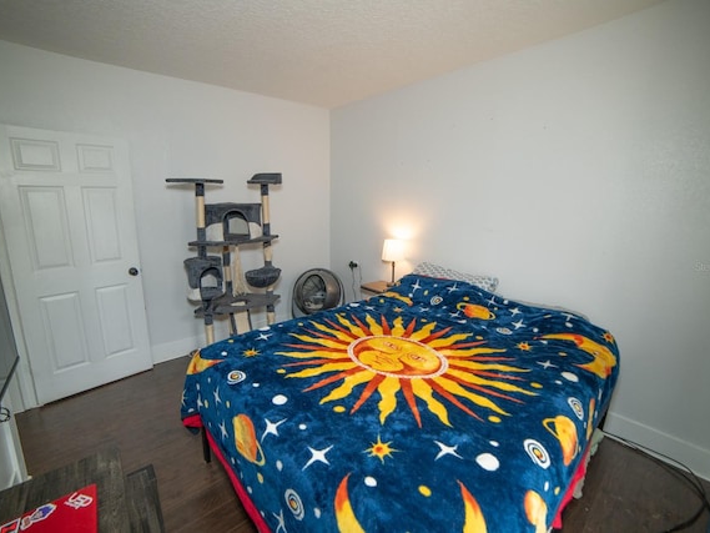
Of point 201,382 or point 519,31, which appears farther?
point 519,31

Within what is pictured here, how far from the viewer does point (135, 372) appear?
277cm

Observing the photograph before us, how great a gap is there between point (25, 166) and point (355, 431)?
276 centimetres

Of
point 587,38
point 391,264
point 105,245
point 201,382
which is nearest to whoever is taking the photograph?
point 201,382

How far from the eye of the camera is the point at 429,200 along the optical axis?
304 centimetres

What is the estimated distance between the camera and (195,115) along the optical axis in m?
2.93

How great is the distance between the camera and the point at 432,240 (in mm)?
3069

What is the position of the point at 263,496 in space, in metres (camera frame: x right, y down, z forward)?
(-0.34, 0.84, 1.19)

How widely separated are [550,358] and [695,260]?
1002 mm

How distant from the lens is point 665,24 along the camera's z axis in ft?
5.99

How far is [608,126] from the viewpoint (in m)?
2.07

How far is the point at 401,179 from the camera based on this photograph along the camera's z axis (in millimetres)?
3241

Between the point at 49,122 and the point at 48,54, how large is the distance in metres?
0.47

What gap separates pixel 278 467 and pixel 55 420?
7.08ft

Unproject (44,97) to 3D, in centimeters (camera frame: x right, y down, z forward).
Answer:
(-223, -121, 225)

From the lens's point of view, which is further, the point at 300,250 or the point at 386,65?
the point at 300,250

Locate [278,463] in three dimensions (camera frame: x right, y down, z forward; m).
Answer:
(-0.26, 0.67, 1.10)

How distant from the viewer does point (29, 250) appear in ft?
7.25

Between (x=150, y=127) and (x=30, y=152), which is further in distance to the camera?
(x=150, y=127)

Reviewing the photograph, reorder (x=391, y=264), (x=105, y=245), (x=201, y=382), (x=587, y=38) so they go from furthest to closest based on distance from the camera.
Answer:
(x=391, y=264) → (x=105, y=245) → (x=587, y=38) → (x=201, y=382)

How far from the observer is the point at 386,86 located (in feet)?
10.1

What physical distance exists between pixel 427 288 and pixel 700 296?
60.5 inches

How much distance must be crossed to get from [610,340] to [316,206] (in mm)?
3024
